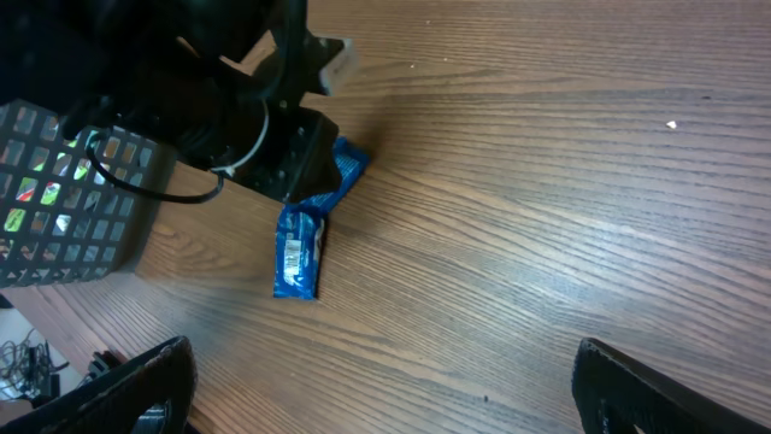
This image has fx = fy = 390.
Depth of the blue packet @ (304, 216) from the viewer?
A) 0.651 m
B) 0.420 m
B)
distance left right from fingers to the blue packet @ (304, 216)?
A) left: 0.085 m
B) right: 0.085 m
A)
